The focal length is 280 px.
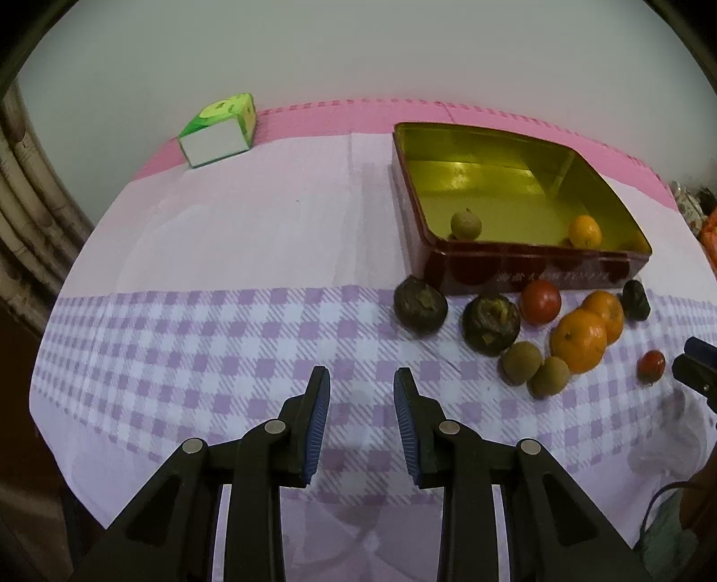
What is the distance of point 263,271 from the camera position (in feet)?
0.669

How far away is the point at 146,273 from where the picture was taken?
8.41 inches

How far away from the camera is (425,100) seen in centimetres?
38.7

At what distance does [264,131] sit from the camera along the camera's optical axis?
14.05 inches

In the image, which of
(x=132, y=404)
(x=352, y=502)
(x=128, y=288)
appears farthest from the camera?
(x=128, y=288)

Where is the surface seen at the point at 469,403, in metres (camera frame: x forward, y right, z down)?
(0.146, 0.065, 0.059)

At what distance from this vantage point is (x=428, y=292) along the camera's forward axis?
16.2 centimetres

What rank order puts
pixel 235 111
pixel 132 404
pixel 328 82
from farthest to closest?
pixel 328 82, pixel 235 111, pixel 132 404

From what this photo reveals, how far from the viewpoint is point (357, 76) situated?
1.176 feet

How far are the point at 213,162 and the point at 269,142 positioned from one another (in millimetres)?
86

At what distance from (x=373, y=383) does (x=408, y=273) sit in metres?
0.083

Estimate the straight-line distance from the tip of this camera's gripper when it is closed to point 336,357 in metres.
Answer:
0.038

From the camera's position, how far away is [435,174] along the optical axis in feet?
0.851

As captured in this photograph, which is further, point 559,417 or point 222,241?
point 222,241

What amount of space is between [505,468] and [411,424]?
0.035 metres

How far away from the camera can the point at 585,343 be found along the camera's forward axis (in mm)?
124

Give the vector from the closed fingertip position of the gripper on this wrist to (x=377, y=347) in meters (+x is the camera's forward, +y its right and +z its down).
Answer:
(0.037, 0.012, -0.008)

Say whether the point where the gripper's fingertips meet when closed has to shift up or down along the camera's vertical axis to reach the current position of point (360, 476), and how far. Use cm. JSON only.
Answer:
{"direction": "down", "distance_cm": 5.9}

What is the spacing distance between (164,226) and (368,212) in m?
0.232

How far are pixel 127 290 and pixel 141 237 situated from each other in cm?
8.2

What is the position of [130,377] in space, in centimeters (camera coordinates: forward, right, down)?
(16.0, -18.5, 6.0)

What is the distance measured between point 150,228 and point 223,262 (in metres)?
0.150

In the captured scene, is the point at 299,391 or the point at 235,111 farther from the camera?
the point at 235,111

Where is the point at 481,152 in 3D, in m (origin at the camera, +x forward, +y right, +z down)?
(0.258, 0.140, -0.173)

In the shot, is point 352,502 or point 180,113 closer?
point 352,502

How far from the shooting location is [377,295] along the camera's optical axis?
18.7cm

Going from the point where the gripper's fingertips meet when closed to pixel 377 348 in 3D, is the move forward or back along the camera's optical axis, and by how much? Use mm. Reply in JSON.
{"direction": "forward", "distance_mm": 37}
